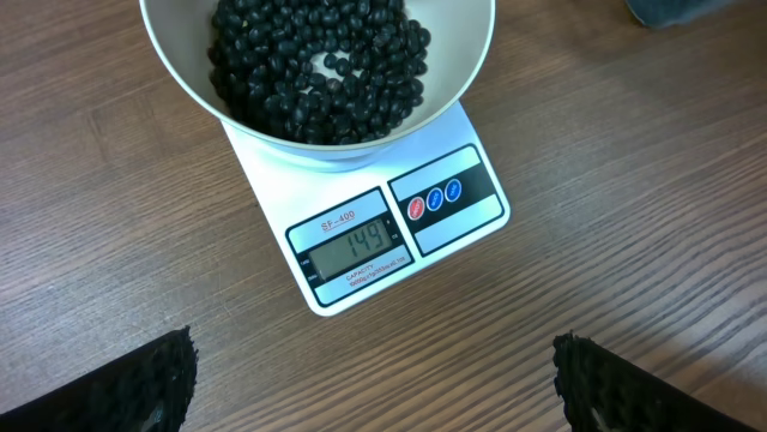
Is the tool tip left of the scale located at (275,181)?
[A] No
[B] Yes
Answer:
[A]
How much farther forward along the approach axis is the scale located at (275,181) than the fingertips?
[A] 16.2 centimeters
[B] 3.4 centimeters
[C] 1.6 centimeters
[D] 7.4 centimeters
Answer:
[A]
